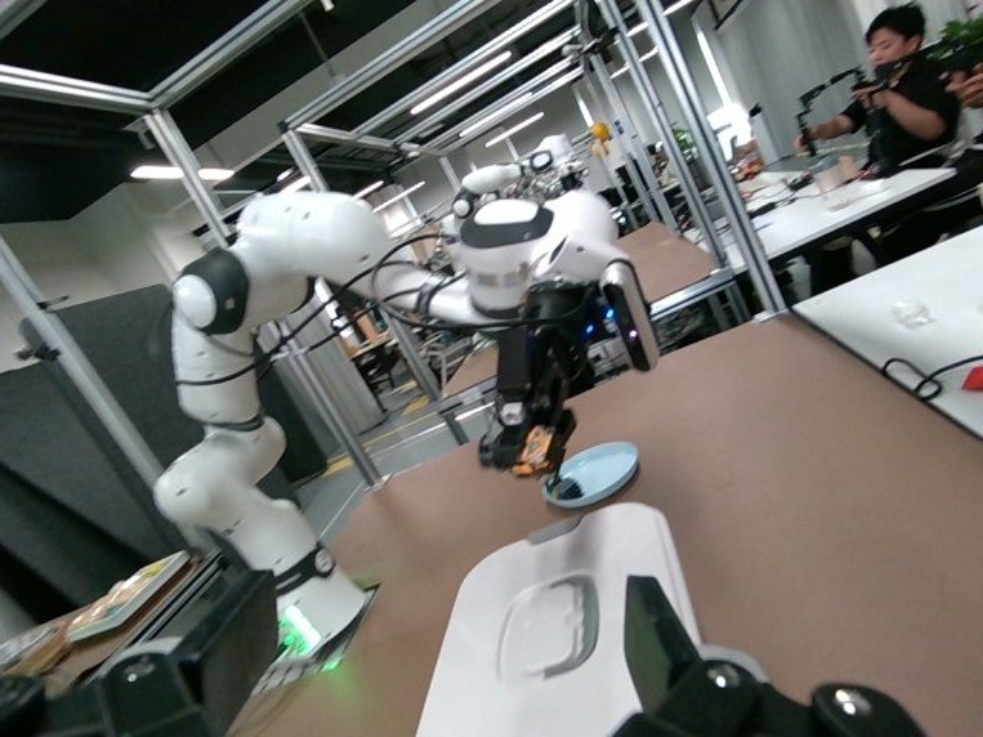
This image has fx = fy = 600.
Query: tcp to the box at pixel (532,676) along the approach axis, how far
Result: 0.255 m
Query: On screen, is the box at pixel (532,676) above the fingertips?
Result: no
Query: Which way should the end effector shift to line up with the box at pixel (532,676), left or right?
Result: right
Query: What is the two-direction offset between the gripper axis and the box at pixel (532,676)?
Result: right by 0.041 m, down by 0.199 m
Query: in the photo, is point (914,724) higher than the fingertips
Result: no
